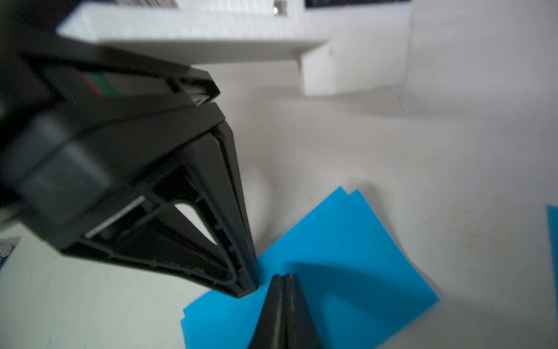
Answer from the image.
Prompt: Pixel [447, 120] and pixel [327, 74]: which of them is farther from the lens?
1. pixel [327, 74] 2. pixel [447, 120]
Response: 2

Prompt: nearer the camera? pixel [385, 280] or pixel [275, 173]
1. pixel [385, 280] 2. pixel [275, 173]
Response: 1

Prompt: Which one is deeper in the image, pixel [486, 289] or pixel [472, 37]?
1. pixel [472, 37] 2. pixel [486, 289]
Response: 1

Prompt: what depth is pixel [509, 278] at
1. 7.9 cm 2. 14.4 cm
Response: 1

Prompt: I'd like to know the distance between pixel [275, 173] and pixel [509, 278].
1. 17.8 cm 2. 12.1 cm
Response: 2

